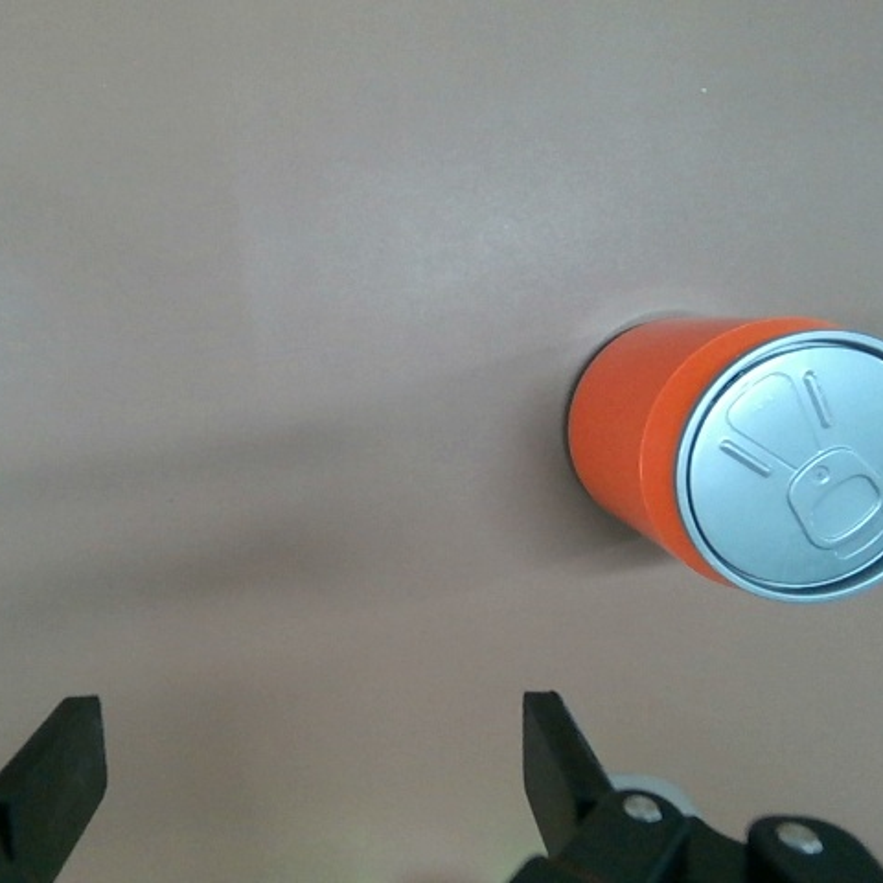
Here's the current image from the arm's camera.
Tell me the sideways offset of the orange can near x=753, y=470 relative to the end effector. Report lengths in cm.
right 24.9 centimeters
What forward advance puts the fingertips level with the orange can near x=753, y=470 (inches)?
10.3 inches
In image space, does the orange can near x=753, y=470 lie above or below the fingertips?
above
